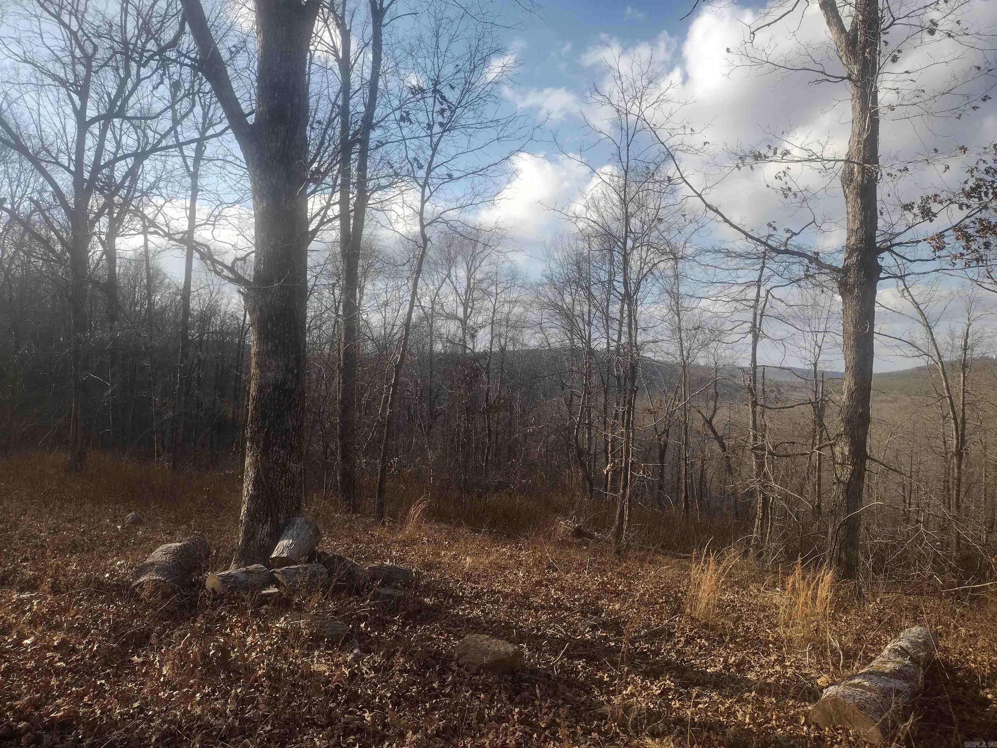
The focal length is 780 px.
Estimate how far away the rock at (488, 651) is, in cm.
410.0
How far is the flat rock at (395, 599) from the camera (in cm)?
520.0
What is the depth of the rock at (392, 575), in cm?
615.0
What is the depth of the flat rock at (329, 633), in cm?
450.0
